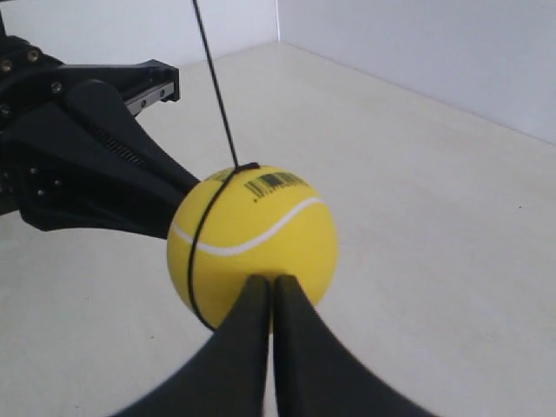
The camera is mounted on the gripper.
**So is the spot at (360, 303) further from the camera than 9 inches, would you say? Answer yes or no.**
Yes

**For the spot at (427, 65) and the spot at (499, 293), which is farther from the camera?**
Ranking the spot at (427, 65) and the spot at (499, 293) by depth, the farther comes out as the spot at (427, 65).

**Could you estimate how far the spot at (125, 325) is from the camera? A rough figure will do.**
Looking through the camera, the spot at (125, 325) is about 14 inches away.

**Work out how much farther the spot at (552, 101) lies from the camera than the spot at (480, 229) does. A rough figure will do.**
Seen from the camera, the spot at (552, 101) lies further off than the spot at (480, 229) by about 4 inches.

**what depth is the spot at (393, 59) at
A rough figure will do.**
In camera coordinates, the spot at (393, 59) has a depth of 28 inches.

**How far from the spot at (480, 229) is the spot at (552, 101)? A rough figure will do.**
In the real scene, the spot at (552, 101) and the spot at (480, 229) are separated by 9 inches, point to point.

